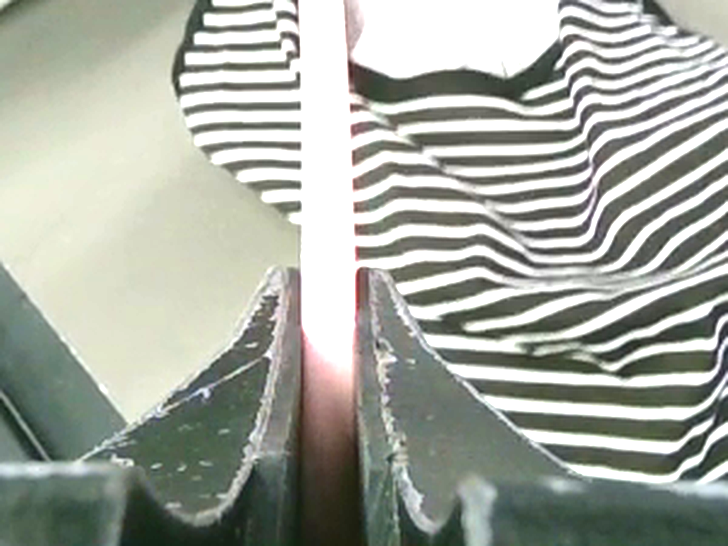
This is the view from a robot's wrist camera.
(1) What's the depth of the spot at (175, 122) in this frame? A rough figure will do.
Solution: 48 centimetres.
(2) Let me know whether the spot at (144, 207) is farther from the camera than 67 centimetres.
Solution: No.
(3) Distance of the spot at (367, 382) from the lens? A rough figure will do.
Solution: 10 centimetres.
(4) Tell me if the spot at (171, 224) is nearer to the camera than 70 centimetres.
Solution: Yes.
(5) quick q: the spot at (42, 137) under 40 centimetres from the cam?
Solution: No.
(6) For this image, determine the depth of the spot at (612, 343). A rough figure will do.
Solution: 33 centimetres.
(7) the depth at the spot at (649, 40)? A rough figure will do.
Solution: 40 centimetres.
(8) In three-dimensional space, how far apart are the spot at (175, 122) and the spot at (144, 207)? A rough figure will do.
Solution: 5 centimetres.
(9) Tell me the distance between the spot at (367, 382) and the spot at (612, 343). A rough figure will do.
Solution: 24 centimetres.
